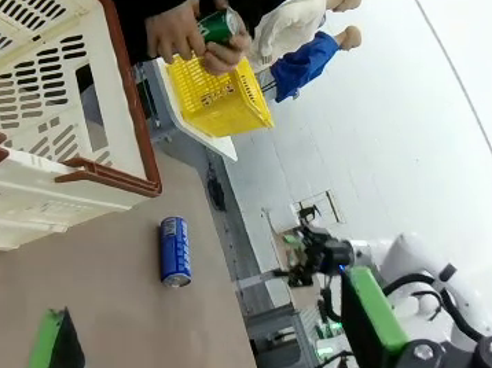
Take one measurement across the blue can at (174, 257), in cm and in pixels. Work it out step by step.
True size ≈ 13.5 cm
Opposite edges: (172, 217), (176, 287)
Size in the image = √((176 - 172)² + (287 - 217)²) = 70 px
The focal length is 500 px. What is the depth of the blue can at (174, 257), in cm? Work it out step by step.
Distance from the camera = focal length · true size / size in the image = 500 · 13.5 / 70 = 96.4 cm
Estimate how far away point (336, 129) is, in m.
4.46
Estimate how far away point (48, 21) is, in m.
0.57
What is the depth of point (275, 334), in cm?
308.5
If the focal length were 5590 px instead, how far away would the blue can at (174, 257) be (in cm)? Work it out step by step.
Distance from the camera = focal length · true size / size in the image = 5590 · 13.5 / 70 = 1078.1 cm
